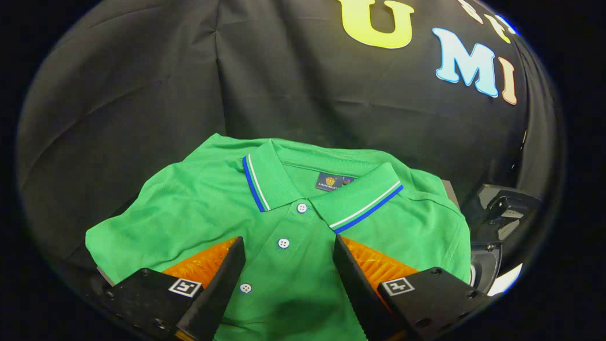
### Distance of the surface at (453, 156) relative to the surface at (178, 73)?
about 122.7 cm

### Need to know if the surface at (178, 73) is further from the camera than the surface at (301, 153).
yes

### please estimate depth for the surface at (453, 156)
about 69.3 cm

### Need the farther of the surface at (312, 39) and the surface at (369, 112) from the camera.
the surface at (369, 112)

